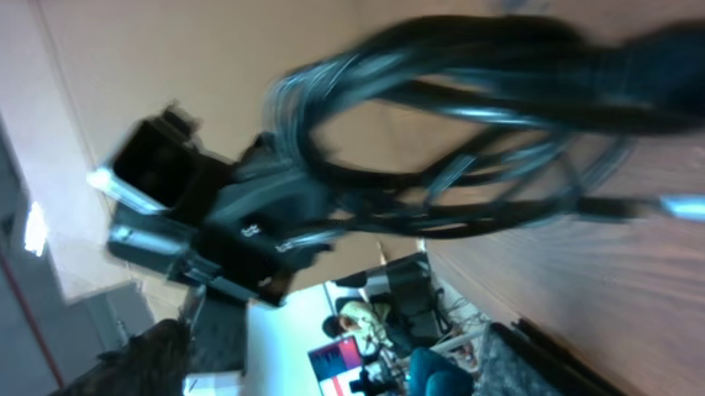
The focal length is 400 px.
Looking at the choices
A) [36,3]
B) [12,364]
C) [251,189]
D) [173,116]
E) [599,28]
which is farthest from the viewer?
[12,364]

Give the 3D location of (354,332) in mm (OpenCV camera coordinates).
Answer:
(16, 1034, 3093)

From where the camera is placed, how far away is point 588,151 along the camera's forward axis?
38.7 cm

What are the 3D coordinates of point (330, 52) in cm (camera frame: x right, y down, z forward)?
(-5.2, -33.6, 91.9)

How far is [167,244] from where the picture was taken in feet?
0.956

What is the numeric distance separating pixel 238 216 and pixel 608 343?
0.443 m

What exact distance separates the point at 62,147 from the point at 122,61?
223 millimetres

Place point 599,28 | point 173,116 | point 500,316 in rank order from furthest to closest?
1. point 500,316
2. point 599,28
3. point 173,116

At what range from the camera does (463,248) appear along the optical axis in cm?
77.8

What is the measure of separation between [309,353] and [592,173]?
111.05 inches

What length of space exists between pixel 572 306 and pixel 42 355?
3580 millimetres

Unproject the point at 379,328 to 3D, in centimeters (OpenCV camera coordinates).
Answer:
(21.6, 105.4, 324.6)

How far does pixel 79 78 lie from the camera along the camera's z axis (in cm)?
81.3

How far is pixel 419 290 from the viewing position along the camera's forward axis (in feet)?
11.596

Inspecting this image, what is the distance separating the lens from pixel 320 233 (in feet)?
0.706

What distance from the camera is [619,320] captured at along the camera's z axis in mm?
420

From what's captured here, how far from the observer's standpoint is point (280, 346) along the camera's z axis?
11.171 feet

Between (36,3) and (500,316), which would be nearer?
(500,316)

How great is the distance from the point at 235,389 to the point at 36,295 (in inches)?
130.32

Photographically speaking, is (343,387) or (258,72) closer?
(258,72)

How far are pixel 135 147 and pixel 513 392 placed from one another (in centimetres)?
20.7

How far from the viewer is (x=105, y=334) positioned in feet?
9.530

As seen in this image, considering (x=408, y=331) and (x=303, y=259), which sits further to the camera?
(x=408, y=331)
